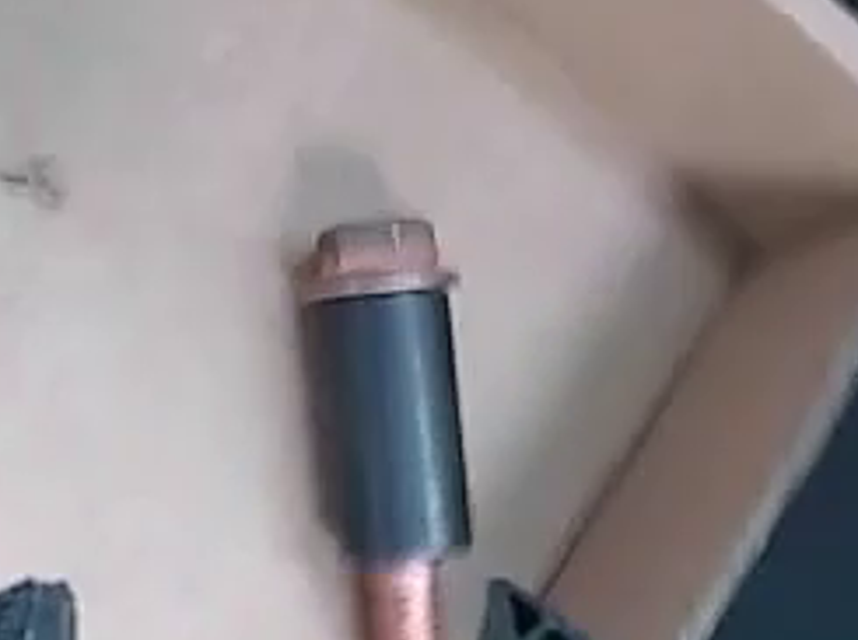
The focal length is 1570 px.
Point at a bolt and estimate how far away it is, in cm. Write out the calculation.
Location: (372, 281)
Edges: (333, 522), (469, 502)
Apparent span = √((469 - 333)² + (522 - 502)²) = 137 px
Real span ≈ 1.9 cm
Depth = focal length · real span / apparent span = 1570 · 1.9 / 137 = 21.8 cm
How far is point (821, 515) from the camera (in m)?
0.244
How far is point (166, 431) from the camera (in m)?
0.221
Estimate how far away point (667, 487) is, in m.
0.228
